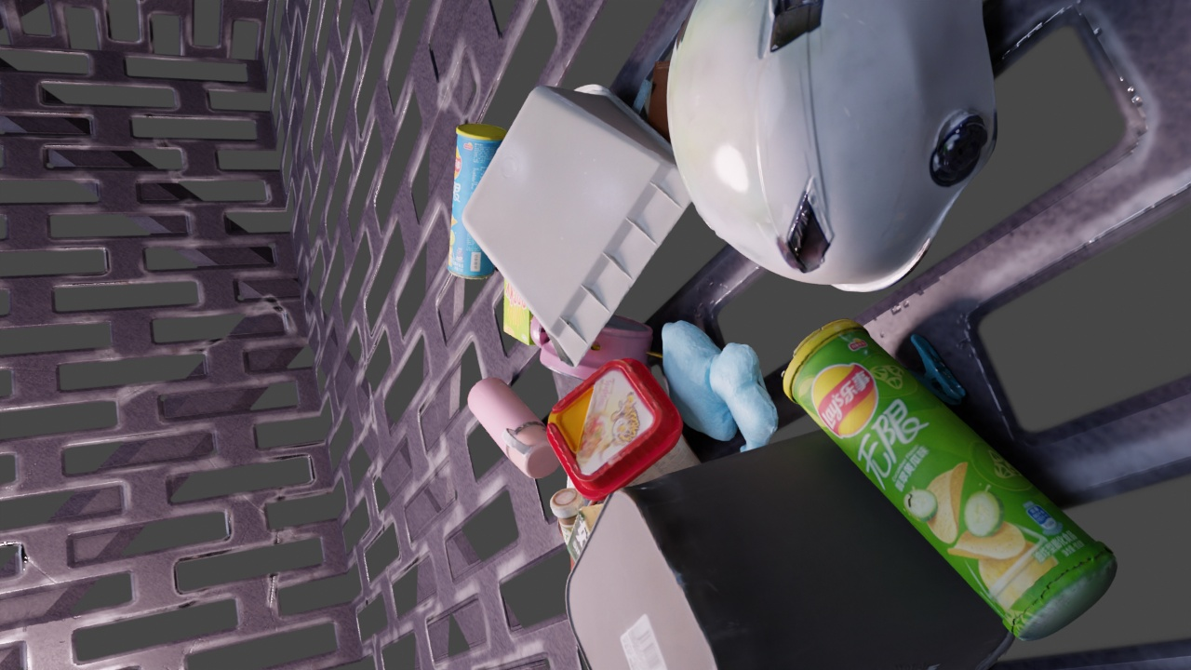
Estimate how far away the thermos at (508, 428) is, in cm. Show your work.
Edges: (477, 381), (550, 474)
True size across the view: about 16.2 cm
Size in the image = sqrt((550 - 477)^2 + (474 - 381)^2) = 118 px
Focal length: about 850 px
Depth = focal length * true size / size in the image = 850 * 16.2 / 118 = 116.7 cm
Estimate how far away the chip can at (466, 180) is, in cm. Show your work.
Edges: (481, 123), (472, 278)
True size across the view: about 22.2 cm
Size in the image = sqrt((481 - 472)^2 + (278 - 123)^2) = 155 px
Depth = focal length * true size / size in the image = 850 * 22.2 / 155 = 121.7 cm
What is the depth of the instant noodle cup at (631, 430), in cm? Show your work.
Edges: (554, 455), (677, 408)
True size across the view: about 12.5 cm
Size in the image = sqrt((677 - 554)^2 + (455 - 408)^2) = 132 px
Depth = focal length * true size / size in the image = 850 * 12.5 / 132 = 80.5 cm
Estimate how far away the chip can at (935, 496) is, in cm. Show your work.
Edges: (806, 336), (1082, 612)
True size across the view: about 24.3 cm
Size in the image = sqrt((1082 - 806)^2 + (612 - 336)^2) = 390 px
Depth = focal length * true size / size in the image = 850 * 24.3 / 390 = 53.0 cm
